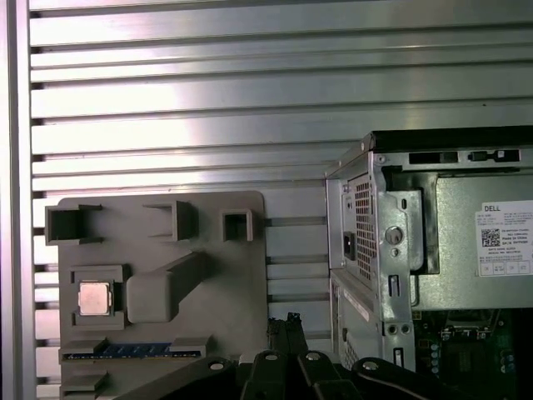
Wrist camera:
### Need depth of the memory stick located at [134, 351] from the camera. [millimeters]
It's 325 millimeters away.

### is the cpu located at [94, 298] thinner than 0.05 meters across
Yes.

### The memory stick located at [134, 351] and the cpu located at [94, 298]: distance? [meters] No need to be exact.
Estimated: 0.07 meters.

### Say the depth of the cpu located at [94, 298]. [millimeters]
I'd estimate 330 millimeters.

